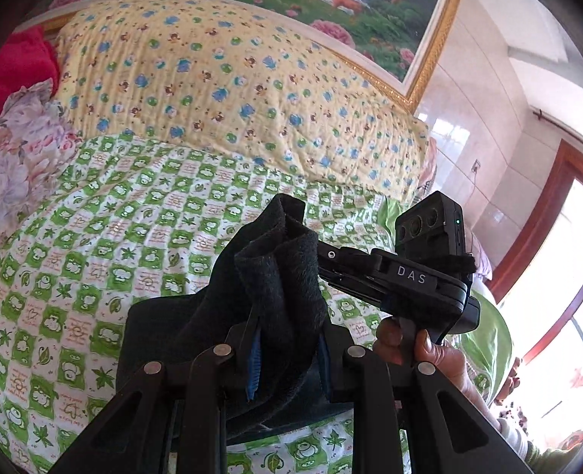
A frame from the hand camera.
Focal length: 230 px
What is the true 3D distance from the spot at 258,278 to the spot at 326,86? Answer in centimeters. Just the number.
67

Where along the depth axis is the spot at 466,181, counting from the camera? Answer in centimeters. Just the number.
124

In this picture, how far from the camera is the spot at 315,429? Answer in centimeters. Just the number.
20

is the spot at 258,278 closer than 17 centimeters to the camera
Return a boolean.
True

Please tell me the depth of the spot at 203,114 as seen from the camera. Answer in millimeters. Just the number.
471

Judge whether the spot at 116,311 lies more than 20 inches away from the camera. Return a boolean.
False

